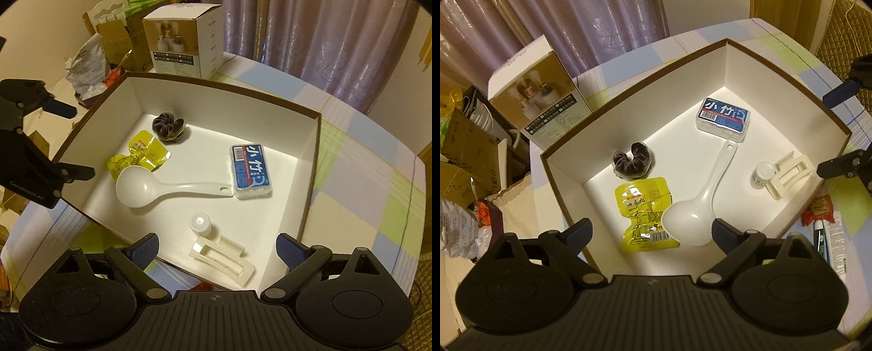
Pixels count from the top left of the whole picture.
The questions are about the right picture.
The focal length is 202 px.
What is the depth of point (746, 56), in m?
0.255
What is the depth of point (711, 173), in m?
0.284
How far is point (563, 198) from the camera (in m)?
0.220
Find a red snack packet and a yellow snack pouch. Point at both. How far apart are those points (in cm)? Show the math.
Red snack packet: pixel (819, 210), depth ≈ 21.6 cm
Yellow snack pouch: pixel (645, 212), depth ≈ 27.8 cm
Offset in the image plane ≈ 25.7 cm
Depth offset = 27.8 - 21.6 = 6.2 cm
Straight-line distance = √(offset in the image plane² + depth offset²) = √(25.7² + 6.2²) = 26.4 cm
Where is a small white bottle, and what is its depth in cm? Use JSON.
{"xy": [761, 174], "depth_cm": 23.9}
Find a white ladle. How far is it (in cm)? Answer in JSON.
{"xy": [699, 205], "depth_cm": 27.1}
